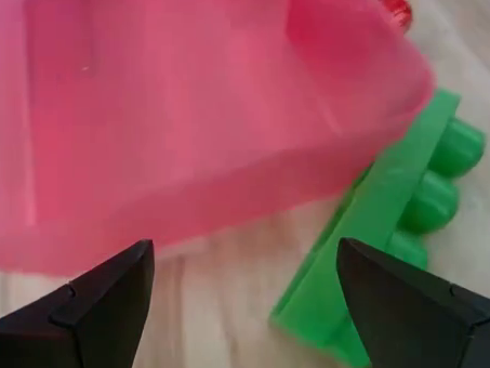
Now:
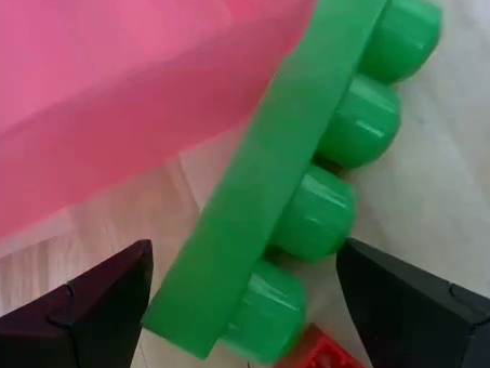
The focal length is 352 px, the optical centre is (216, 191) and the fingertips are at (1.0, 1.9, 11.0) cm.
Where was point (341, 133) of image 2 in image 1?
[418, 207]
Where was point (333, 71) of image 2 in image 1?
[411, 166]
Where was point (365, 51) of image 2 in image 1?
[432, 155]
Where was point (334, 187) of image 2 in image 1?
[414, 242]
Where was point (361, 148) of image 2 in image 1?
[432, 219]
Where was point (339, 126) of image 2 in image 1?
[416, 202]
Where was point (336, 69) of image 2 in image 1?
[413, 165]
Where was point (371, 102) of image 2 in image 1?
[438, 188]
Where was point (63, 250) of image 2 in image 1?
[196, 266]
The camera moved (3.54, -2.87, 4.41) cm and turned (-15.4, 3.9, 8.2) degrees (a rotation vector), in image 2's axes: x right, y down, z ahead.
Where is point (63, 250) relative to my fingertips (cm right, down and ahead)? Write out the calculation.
Same point in image 1: (196, 266)
Lens distortion: small
Without the rotation = (196, 266) rotated by (15.4, -3.9, -8.2) degrees = (176, 174)
Disparity in x = 176 − 63 = 113 px
Pixels from centre = 176 − 216 = -40 px
Depth = (focal length × move right − pixels from centre × move ahead) / disparity = (352 × 3.54 − (-40) × 4.41) / 113 = (1246.08 − (-176.4)) / 113 = 1422.48 / 113 = 12.6 cm
Right of the camera = (x − centre x) × depth / focal length = (63 − 216) × 12.6 / 352 = -5.5 cm
Down from the camera = (y − centre y) × depth / focal length = (250 − 191) × 12.6 / 352 = 2.1 cm
From the fingertips = (right, down, depth) − fingertips = (-5.5, 2.1, 12.6) − (1.0, 1.9, 11.0) = (-6.5, 0.2, 1.6) cm
Would the fingertips close on that exact spot? no
